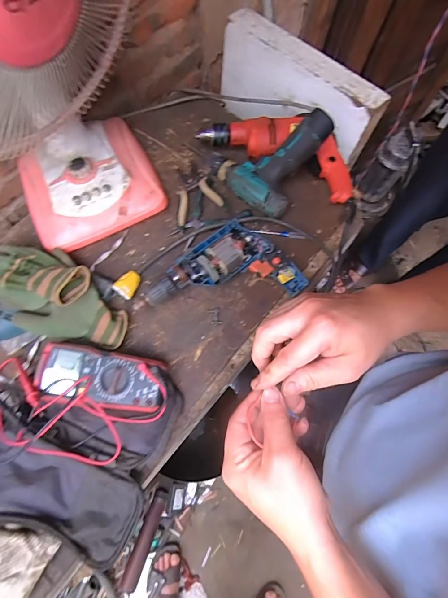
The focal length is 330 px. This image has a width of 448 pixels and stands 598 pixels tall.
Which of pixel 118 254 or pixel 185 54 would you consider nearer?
pixel 118 254

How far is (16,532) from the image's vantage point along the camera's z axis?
440mm

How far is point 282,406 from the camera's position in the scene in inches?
11.73

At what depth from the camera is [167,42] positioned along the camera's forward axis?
0.76m

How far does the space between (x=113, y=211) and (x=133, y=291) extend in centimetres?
14.9

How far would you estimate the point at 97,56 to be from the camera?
516 mm

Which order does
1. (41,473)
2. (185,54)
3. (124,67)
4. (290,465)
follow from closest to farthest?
1. (290,465)
2. (41,473)
3. (124,67)
4. (185,54)

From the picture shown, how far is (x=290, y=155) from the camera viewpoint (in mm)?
582

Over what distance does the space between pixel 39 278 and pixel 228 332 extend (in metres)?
0.31

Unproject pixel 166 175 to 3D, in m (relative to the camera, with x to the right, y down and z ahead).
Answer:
(-0.116, -0.248, 0.664)

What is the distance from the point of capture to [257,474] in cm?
27.3

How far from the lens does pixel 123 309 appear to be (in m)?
0.57

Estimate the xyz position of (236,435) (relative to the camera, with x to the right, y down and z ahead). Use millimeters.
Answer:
(11, 122, 297)

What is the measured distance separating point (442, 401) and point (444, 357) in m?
0.14

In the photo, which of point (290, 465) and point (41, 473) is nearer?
point (290, 465)

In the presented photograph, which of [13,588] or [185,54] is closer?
[13,588]

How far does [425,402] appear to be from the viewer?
0.34m

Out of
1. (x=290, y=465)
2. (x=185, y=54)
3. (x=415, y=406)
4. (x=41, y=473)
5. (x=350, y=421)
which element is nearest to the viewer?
(x=290, y=465)

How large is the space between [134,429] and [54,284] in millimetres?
249

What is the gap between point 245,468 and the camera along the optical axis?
0.28 meters

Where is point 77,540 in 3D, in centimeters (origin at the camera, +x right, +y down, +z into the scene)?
(-19.7, 32.4, 44.5)

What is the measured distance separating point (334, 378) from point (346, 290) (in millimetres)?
1185

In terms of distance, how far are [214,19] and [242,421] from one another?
97.6cm
